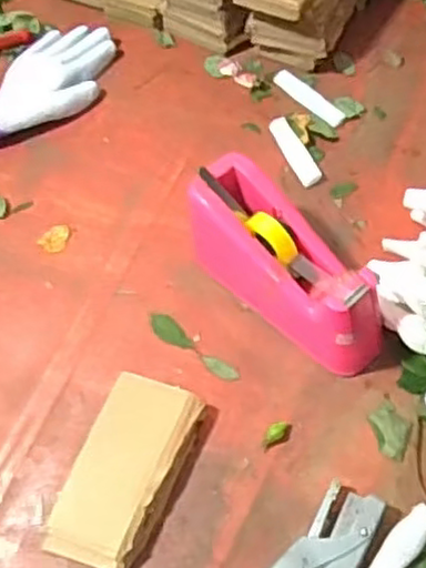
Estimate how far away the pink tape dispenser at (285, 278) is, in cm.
68.9
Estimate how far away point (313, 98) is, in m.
0.843
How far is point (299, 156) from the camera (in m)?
0.807
